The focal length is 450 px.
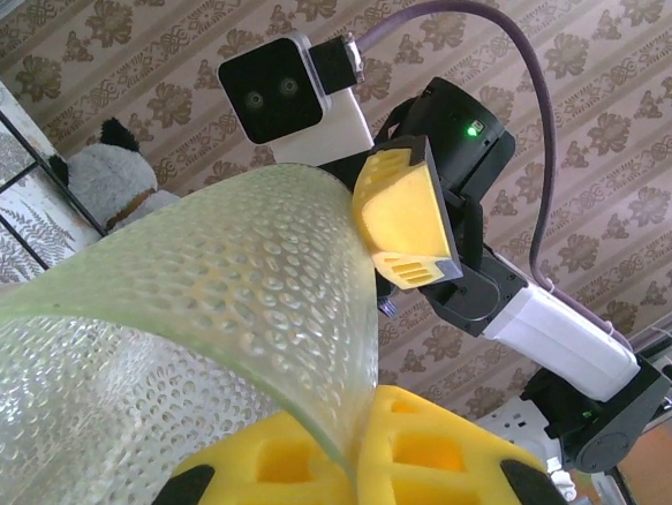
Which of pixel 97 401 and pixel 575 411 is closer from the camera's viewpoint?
pixel 97 401

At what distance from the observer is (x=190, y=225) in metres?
0.086

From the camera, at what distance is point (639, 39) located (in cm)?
66.5

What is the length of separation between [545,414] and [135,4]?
29.79 inches

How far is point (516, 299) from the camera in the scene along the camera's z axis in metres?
0.343

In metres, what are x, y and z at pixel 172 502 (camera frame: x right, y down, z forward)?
(-0.021, 0.032, 0.057)

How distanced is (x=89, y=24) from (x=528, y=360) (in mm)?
878

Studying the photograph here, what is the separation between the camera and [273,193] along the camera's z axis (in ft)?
0.383

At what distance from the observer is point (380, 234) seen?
139mm

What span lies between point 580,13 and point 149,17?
0.643 metres

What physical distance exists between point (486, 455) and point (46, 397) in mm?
89

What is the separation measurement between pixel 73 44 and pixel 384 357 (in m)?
0.686

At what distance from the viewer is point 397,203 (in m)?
0.141

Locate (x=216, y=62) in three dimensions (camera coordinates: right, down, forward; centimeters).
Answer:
(-17.9, -28.3, 66.8)

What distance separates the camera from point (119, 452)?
10.8 cm

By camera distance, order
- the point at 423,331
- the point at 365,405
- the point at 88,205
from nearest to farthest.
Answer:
the point at 365,405, the point at 88,205, the point at 423,331

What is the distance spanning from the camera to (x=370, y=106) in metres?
0.686

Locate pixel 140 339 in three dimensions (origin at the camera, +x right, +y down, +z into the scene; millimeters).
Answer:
(-51, 23, 118)

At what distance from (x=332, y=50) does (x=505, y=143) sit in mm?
138

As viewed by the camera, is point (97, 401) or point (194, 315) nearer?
point (194, 315)

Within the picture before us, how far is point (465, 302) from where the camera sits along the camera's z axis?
307 millimetres

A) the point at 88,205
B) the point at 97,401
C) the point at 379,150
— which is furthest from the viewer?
the point at 88,205

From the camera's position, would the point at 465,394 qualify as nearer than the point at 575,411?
No
